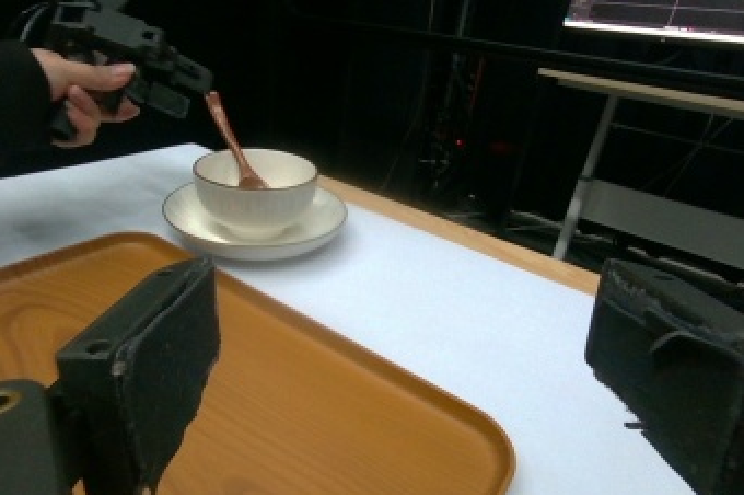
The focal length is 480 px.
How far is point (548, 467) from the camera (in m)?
0.271
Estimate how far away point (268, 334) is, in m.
0.344
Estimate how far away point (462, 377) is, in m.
0.331
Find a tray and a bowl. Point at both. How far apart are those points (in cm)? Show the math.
Tray: pixel (329, 443), depth: about 26.7 cm
Bowl: pixel (254, 211), depth: about 41.7 cm
Offset in the image plane: about 16.4 cm
Depth offset = 41.7 - 26.7 = 15.0 cm
Total distance = sqrt(offset in the image plane^2 + depth offset^2) = sqrt(16.4^2 + 15.0^2) = 22.2 cm
